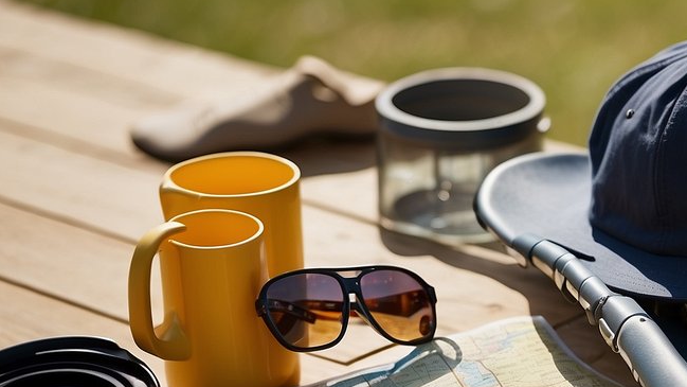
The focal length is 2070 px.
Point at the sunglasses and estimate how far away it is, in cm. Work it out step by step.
Location: (342, 300)
Edge pixels: (256, 308), (433, 302)
Apparent size = sqrt((433 - 256)**2 + (308 - 302)**2) = 177 px
Real size ~ 11.3 cm
Depth = focal length * real size / apparent size = 2070 * 11.3 / 177 = 132.2 cm
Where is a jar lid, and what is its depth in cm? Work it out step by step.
Location: (462, 108)
Edge pixels: (377, 108), (545, 108)
Apparent size = 545 - 377 = 168 px
Real size ~ 13.0 cm
Depth = focal length * real size / apparent size = 2070 * 13.0 / 168 = 160.2 cm
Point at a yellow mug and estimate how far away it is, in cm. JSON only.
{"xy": [208, 306], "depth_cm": 127.1}
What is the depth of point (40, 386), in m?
1.221
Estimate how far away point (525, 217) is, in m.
1.452
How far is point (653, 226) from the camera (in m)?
1.346
